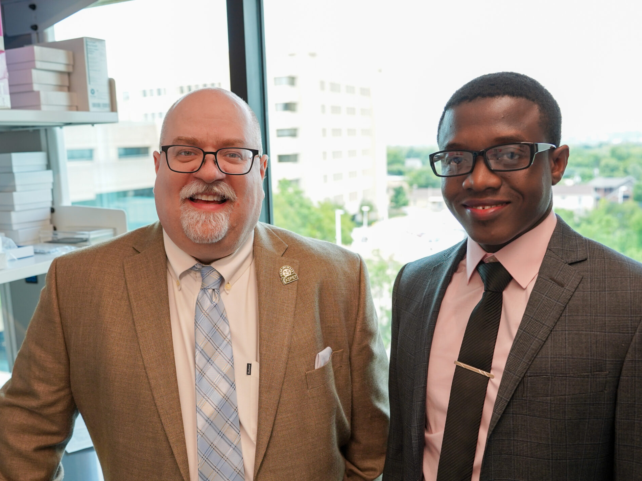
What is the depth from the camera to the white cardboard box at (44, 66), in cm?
198.5
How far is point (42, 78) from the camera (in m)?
1.984
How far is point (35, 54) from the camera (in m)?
1.980
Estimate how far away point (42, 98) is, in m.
1.988
